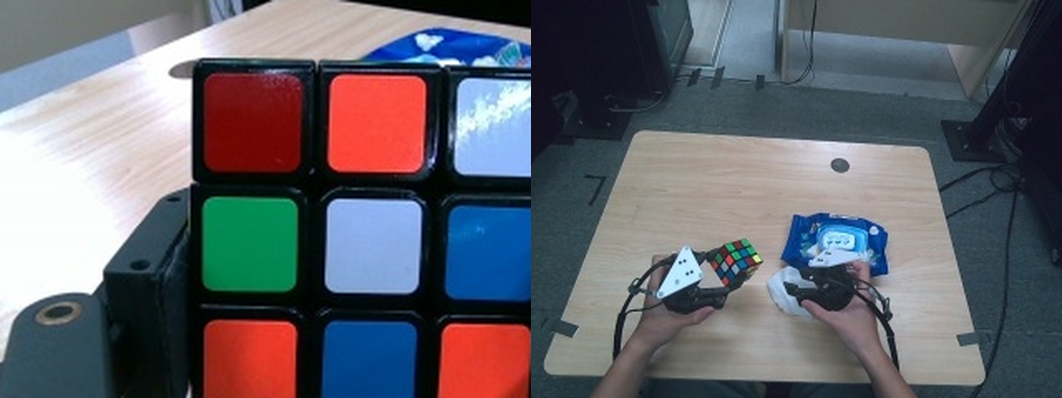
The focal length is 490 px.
<question>I want to know how far the scrambled colour cube seen at (373, 244) is from the camera. Answer in a sentence.</question>
<answer>The distance between the camera and the scrambled colour cube seen at (373, 244) comes out to 3.1 inches.</answer>
<question>depth of the spot at (509, 184)
Answer in a sentence.</question>
<answer>The distance from the camera to the spot at (509, 184) is 3.0 inches.</answer>
<question>Is it the spot at (361, 253) or the blue pack seen at (458, 50) that's farther from the camera? Answer in a sentence.</question>
<answer>Of the spot at (361, 253) and the blue pack seen at (458, 50), the camera is farther from the blue pack seen at (458, 50).</answer>
<question>How far do you reckon the scrambled colour cube seen at (373, 244) is from the blue pack seen at (458, 50)? Answer in a sentence.</question>
<answer>The 3D distance between the scrambled colour cube seen at (373, 244) and the blue pack seen at (458, 50) comes to 12.1 inches.</answer>
<question>Say which is more distant from the camera: the spot at (156, 83) or the spot at (240, 119). Answer in a sentence.</question>
<answer>Of the spot at (156, 83) and the spot at (240, 119), the one farther from the camera is the spot at (156, 83).</answer>
<question>The spot at (435, 133): more than 1 inch from the lens or not? (yes/no)</question>
<answer>yes</answer>
<question>What's the camera depth reading for the spot at (21, 32)? Answer in a sentence.</question>
<answer>Looking through the camera, the spot at (21, 32) is about 58.5 inches away.</answer>
<question>Compute the depth of the spot at (345, 278) in camera coordinates. Answer in a sentence.</question>
<answer>Measured from the camera, the spot at (345, 278) is 3.1 inches away.</answer>
